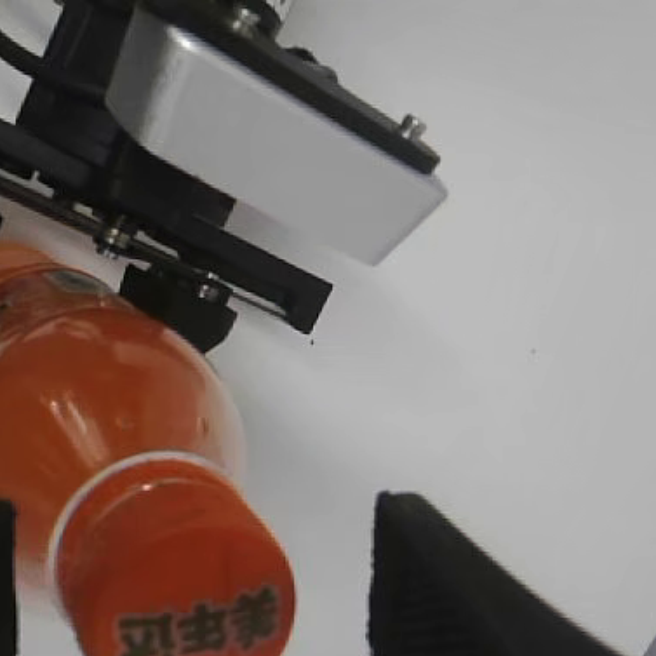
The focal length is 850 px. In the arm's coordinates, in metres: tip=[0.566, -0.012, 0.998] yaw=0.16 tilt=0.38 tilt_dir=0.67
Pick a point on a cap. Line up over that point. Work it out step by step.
Cap: pixel (190, 629)
Going straight down, the gripper lands at: (201, 564)
Gap right in the picture ≈ -0.006 m
Gap up in the picture ≈ -0.003 m
Picture right, in the arm's axes = (cos(yaw), sin(yaw)) = (cos(0.16), sin(0.16)) = (0.987, 0.159)
Picture up, in the arm's axes = (-sin(yaw), cos(yaw)) = (-0.159, 0.987)
Move = gap right × picture right + gap up × picture up = -0.006 × (0.987, 0.159) + (-0.003) × (-0.159, 0.987) = (-0.005, -0.004) m
New position = tip + move = (0.566, -0.012) + (-0.005, -0.004) = (0.561, -0.016) m
Length of the move = √((-0.005)² + (-0.004)²) = 0.006 m
Already lined up (within 0.02 m)? 0.006 < 0.02, so yes
